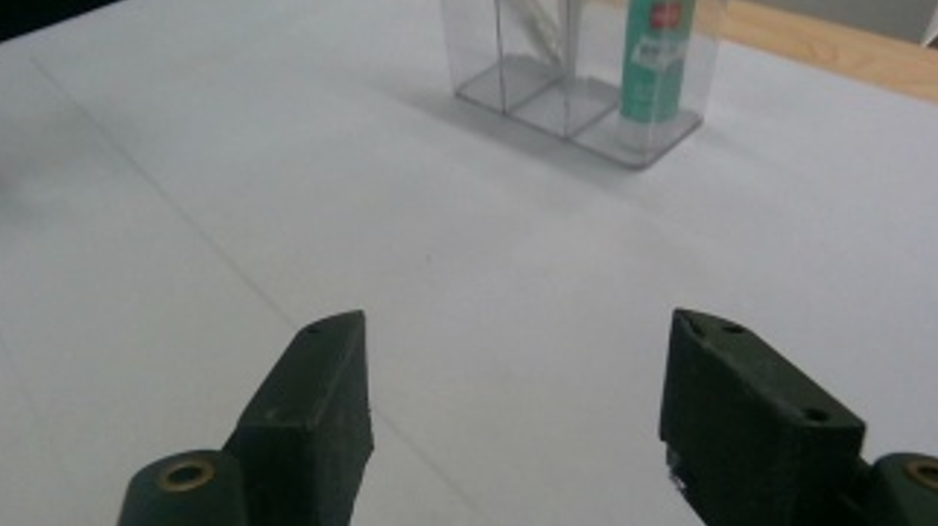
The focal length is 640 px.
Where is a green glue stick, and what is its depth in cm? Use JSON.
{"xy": [656, 24], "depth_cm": 24.5}
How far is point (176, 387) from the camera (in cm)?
23.4
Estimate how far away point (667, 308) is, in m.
0.234
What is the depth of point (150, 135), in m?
0.359
